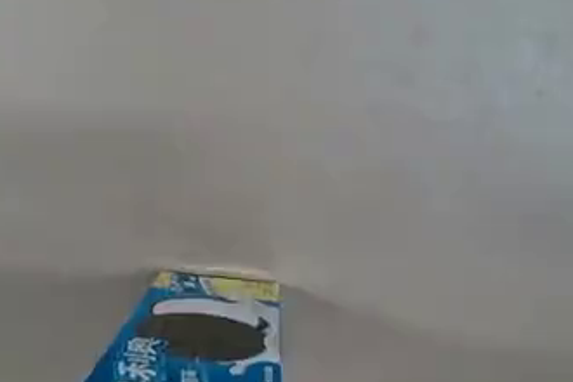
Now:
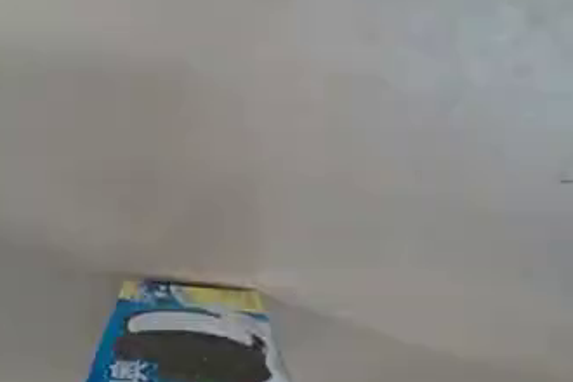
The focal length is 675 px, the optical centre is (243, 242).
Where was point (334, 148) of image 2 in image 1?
[388, 176]
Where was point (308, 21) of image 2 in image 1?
[354, 70]
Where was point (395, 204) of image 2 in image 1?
[447, 218]
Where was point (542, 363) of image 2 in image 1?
out of view
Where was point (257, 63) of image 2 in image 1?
[314, 111]
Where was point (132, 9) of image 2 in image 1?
[203, 78]
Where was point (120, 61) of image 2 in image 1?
[196, 123]
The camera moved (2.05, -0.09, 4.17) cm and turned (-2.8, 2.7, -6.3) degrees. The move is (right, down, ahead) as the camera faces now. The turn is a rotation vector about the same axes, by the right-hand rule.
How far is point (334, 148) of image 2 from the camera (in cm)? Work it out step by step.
In image 1: (388, 176)
Lens distortion: small
With the camera's turn undone = (388, 176) rotated by (2.8, -2.7, 6.3) degrees = (364, 158)
Disparity in x = 364 - 334 = 30 px
Pixels from centre = 364 - 243 = 121 px
Depth = (focal length · move right - pixels from centre · move ahead) / disparity = (675 · 2.05 - 121 · 4.17) / 30 = (1383.75 - 504.57) / 30 = 879.18 / 30 = 29.3 cm
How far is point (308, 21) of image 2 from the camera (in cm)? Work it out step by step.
In image 1: (354, 70)
Lens distortion: small
With the camera's turn undone = (354, 70) rotated by (2.8, -2.7, 6.3) degrees = (343, 47)
Disparity in x = 343 - 308 = 35 px
Pixels from centre = 343 - 243 = 100 px
Depth = (focal length · move right - pixels from centre · move ahead) / disparity = (675 · 2.05 - 100 · 4.17) / 35 = (1383.75 - 417) / 35 = 966.75 / 35 = 27.6 cm
